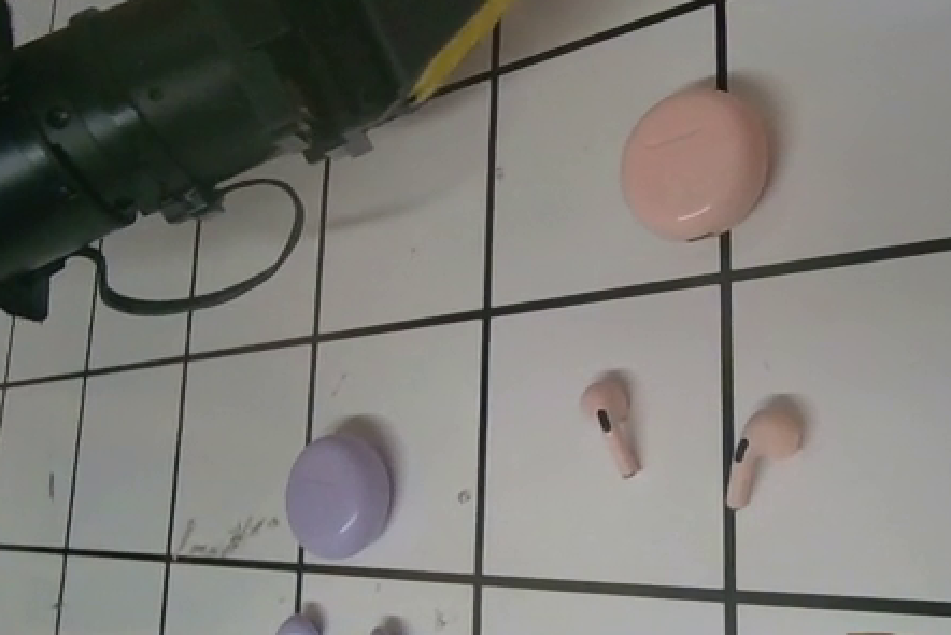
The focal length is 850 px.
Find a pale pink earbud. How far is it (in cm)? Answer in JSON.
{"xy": [603, 401], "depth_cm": 28.3}
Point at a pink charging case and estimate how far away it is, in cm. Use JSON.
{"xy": [693, 171], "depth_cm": 26.4}
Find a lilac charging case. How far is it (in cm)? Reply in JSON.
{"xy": [338, 476], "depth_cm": 33.2}
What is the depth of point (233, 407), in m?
0.41
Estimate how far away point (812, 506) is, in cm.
24.9
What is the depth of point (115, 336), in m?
0.48
